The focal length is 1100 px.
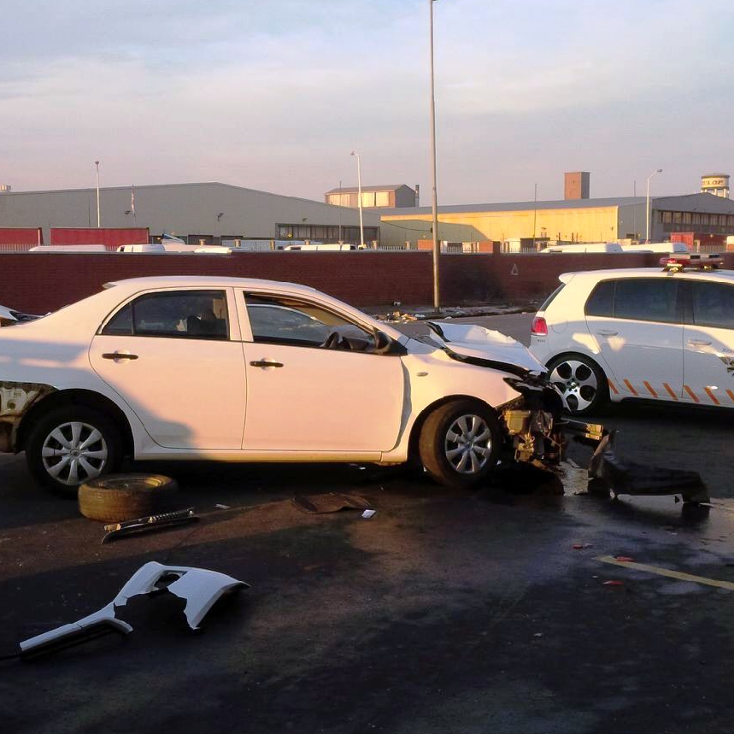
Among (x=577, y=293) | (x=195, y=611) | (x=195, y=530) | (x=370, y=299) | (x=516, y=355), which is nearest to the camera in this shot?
(x=195, y=611)

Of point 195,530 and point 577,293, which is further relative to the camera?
point 577,293

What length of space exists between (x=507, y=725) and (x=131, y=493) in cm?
370

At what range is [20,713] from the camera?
448cm

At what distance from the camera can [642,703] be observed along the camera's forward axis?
4.58 meters

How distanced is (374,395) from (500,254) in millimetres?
35257

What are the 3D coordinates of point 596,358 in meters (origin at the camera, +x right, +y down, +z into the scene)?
(2.51, -0.09, 12.06)

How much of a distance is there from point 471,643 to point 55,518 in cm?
351

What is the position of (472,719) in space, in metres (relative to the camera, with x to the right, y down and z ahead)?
(0.42, 1.42, 4.43)

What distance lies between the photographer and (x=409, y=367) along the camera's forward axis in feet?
27.5

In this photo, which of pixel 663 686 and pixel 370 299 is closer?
pixel 663 686

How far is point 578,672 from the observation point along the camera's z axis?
4907 millimetres

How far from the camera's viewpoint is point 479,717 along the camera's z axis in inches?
175

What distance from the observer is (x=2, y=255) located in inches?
1127

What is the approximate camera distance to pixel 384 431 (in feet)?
27.3

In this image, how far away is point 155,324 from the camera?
824 centimetres

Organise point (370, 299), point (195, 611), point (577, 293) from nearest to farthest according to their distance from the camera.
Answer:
point (195, 611) → point (577, 293) → point (370, 299)

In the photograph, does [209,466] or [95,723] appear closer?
[95,723]

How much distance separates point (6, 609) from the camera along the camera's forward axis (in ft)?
18.7

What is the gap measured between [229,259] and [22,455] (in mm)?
23857

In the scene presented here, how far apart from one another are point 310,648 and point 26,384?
12.2 feet

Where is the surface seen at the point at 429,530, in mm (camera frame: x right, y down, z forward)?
(419, 1098, 7379)

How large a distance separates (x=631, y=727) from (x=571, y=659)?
73cm
